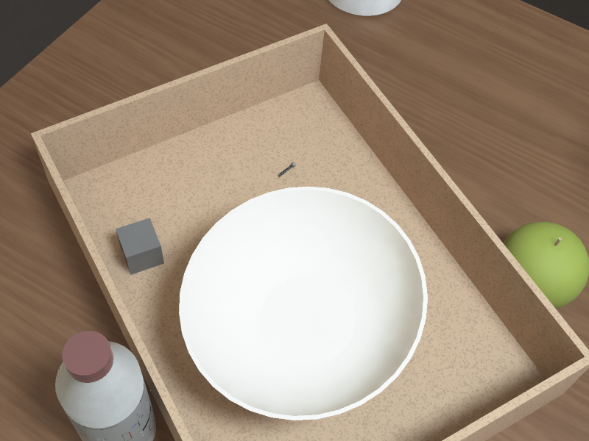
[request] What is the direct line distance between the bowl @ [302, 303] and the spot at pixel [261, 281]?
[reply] roughly 4.0cm
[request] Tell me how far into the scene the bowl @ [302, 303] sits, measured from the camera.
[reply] roughly 64.2cm
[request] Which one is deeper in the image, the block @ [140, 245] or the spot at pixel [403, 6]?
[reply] the spot at pixel [403, 6]
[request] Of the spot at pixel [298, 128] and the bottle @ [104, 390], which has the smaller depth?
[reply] the bottle @ [104, 390]
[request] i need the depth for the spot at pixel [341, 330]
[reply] roughly 62.8cm
